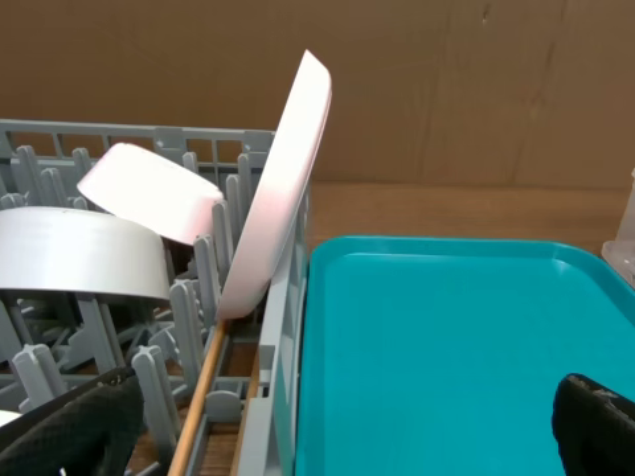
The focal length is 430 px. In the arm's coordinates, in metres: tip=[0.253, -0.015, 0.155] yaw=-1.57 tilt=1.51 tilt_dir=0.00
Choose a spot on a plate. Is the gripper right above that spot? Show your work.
Plate: at (277, 187)
Where the gripper would land: below the image
Gap right in the image ≈ -0.035 m
Gap up in the image ≈ 0.125 m
Image right, in the arm's axes = (cos(yaw), sin(yaw)) = (cos(-1.57), sin(-1.57)) = (0.001, -1.000)
Image up, in the arm's axes = (-sin(yaw), cos(yaw)) = (1.000, 0.001)
Move = gap right · image right + gap up · image up = -0.035 · (0.001, -1.000) + 0.125 · (1.000, 0.001) = (0.125, 0.035) m
Goal = tip + move = (0.253, -0.015) + (0.125, 0.035) = (0.378, 0.020) m
Distance to move = √(0.125² + 0.035²) = 0.130 m
Lined up (within 0.02 m)? 0.130 ≥ 0.02, so no
